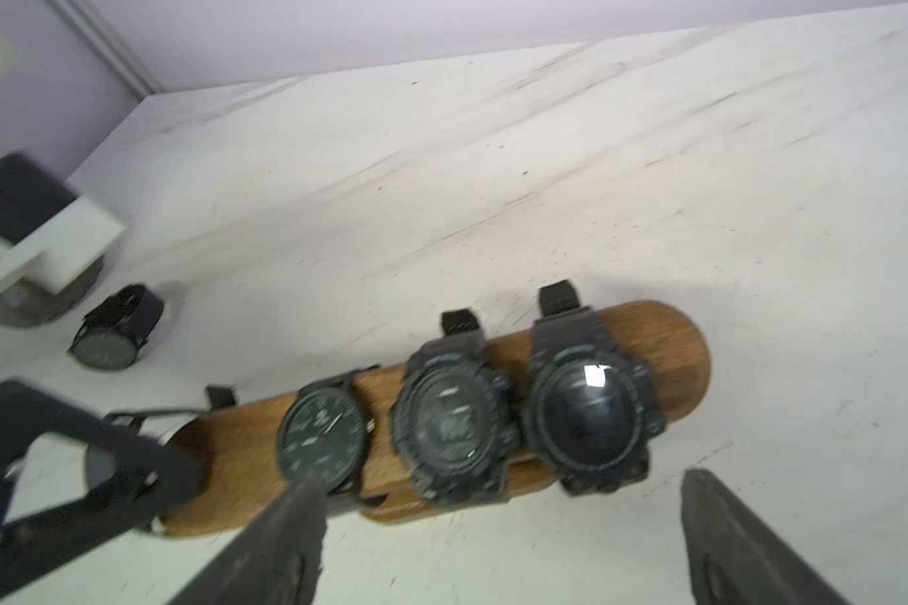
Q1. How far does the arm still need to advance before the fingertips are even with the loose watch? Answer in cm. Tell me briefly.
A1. 21.8 centimeters ahead.

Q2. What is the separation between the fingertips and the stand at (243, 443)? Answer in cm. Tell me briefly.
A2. My estimate: 16.3 centimeters.

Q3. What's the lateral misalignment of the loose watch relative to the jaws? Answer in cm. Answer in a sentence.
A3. It comes to 30.4 centimeters to the left.

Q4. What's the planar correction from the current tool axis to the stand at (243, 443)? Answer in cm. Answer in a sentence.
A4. It's 11.8 centimeters to the left and 7.9 centimeters down.

